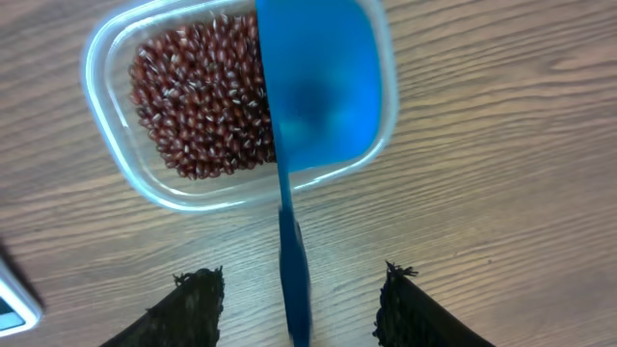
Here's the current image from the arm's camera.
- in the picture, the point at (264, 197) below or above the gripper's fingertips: above
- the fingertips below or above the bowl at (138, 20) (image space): below
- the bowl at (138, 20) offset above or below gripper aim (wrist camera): 7.5 centimeters up
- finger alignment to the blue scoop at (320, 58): 0.7 centimeters to the right, then 5.7 centimeters up
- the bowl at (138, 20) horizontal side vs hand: left
